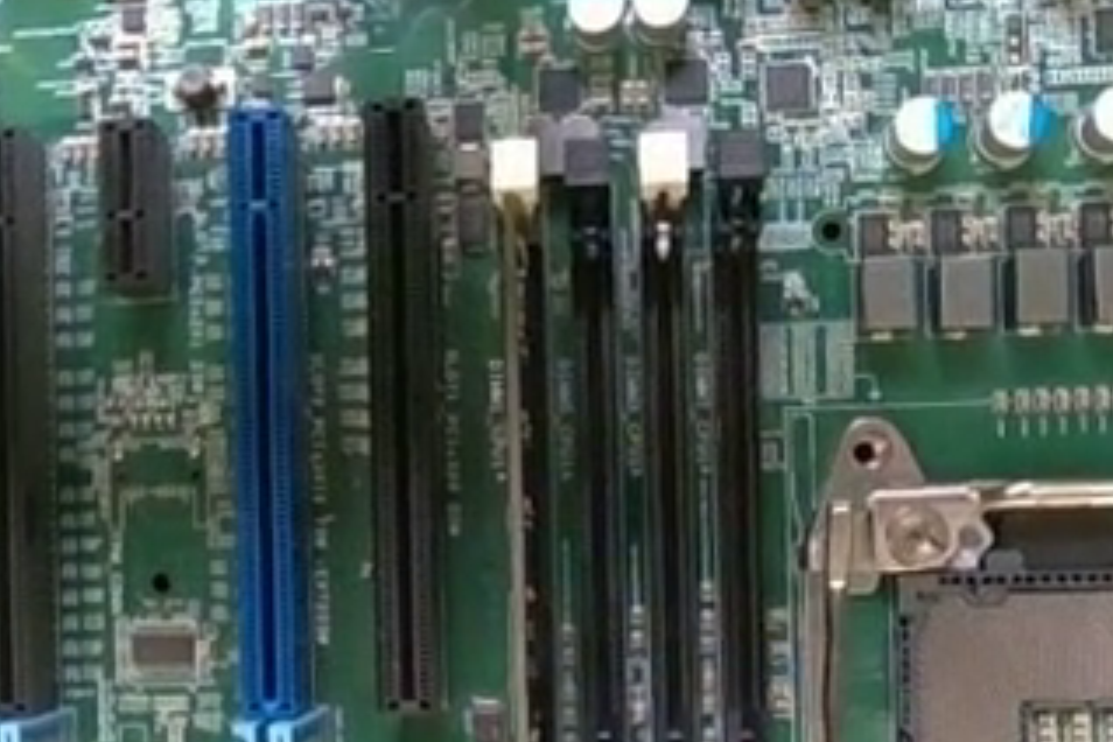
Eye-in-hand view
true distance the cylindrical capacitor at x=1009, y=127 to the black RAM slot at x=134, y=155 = 4.9 in
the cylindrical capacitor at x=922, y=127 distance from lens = 7.6 in
